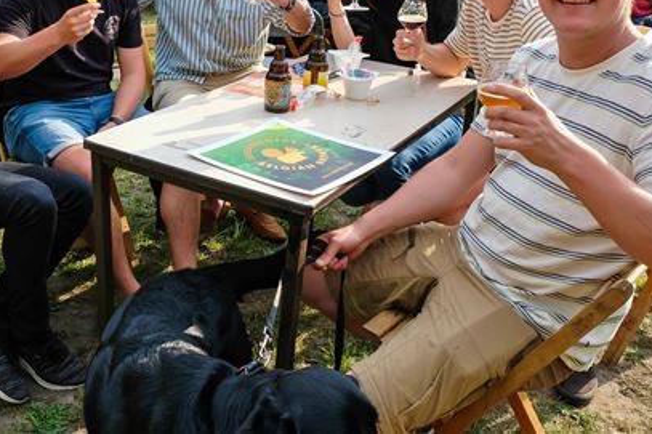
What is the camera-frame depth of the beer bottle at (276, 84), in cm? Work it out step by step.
Edges: (278, 45), (277, 113)
Real span across the view ≈ 25.7 cm
Span in pixels = √((278 - 277)² + (113 - 45)²) = 68 px
Focal length ≈ 680 px
Distance from the camera = focal length × real span / span in pixels = 680 × 25.7 / 68 = 257.0 cm
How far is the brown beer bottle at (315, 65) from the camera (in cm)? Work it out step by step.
Edges: (318, 36), (315, 85)
Real span across the view ≈ 20.5 cm
Span in pixels = √((318 - 315)² + (85 - 36)²) = 49 px
Distance from the camera = focal length × real span / span in pixels = 680 × 20.5 / 49 = 284.5 cm
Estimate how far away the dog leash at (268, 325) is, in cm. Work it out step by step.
Edges: (281, 285), (241, 373)
Real span across the view ≈ 25.7 cm
Span in pixels = √((281 - 241)² + (373 - 285)²) = 97 px
Distance from the camera = focal length × real span / span in pixels = 680 × 25.7 / 97 = 180.2 cm
